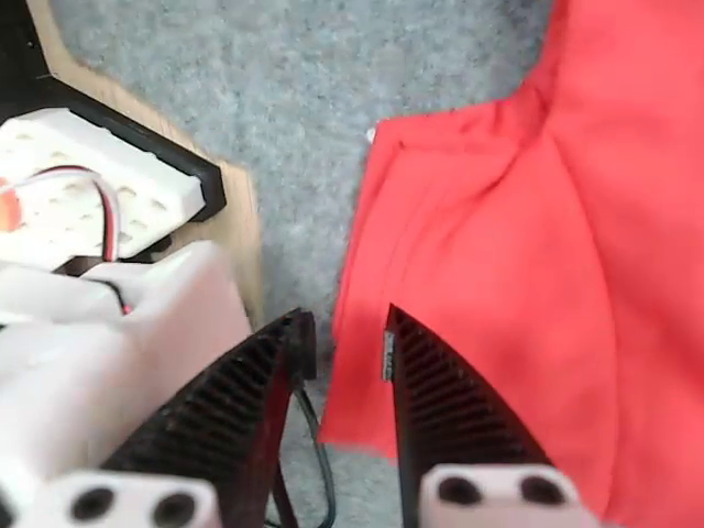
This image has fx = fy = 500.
The point at column 471, row 486 is at a depth of 7.8 cm.
The point at column 471, row 486 and the point at column 94, row 51 are 14.4 cm apart.
The distance from the camera to the point at column 485, row 506 comes out to 7.3 cm.
From the lens, the point at column 593, row 370 is about 16.1 cm away.
The point at column 560, row 371 has a depth from the camera of 16.2 cm.
Of the point at column 539, row 465 and the point at column 94, row 51, the lower depth value goes to the point at column 539, row 465.
Going straight from the point at column 485, row 506 to the point at column 593, row 370 covers 10.6 cm.
